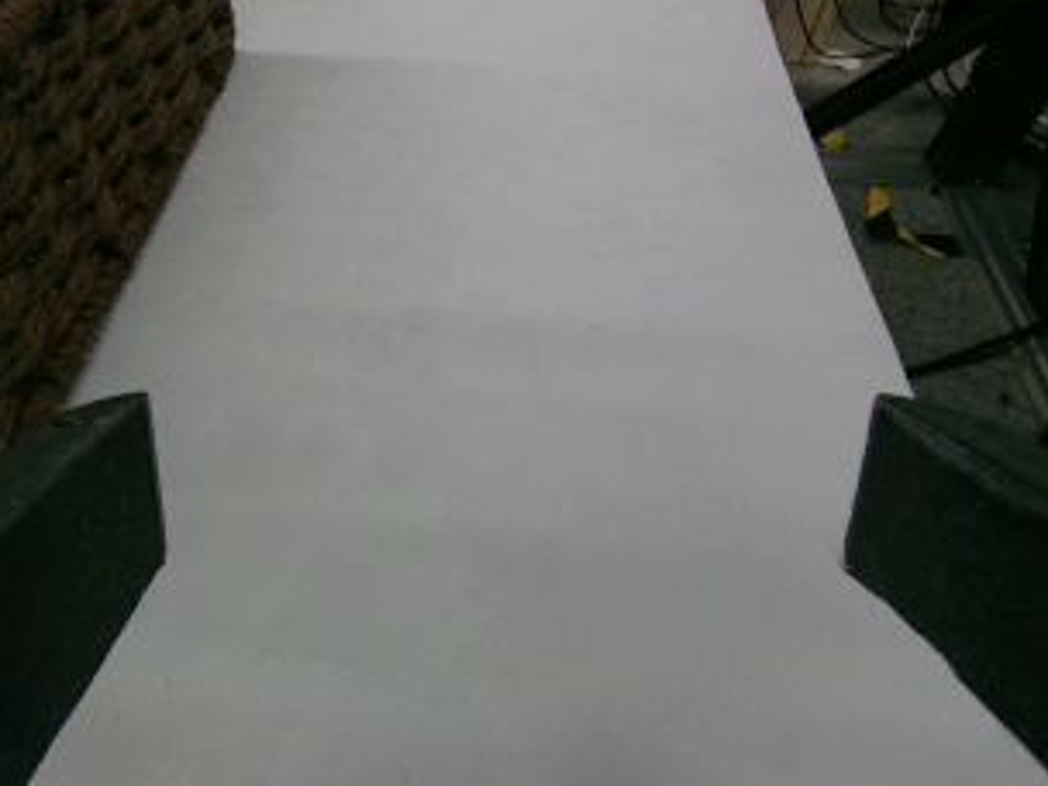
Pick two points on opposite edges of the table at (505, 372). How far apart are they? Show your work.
Real size: about 20.4 cm
Edge pixels: (84, 372), (901, 372)
Size in the image = 901 - 84 = 817 px
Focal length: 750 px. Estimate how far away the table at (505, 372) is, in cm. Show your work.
Distance from the camera = focal length * real size / size in the image = 750 * 20.4 / 817 = 18.7 cm
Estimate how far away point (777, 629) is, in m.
0.14
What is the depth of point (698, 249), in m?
0.21
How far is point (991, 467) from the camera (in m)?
0.07
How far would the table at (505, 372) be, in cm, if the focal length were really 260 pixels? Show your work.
Distance from the camera = focal length * real size / size in the image = 260 * 20.4 / 817 = 6.5 cm
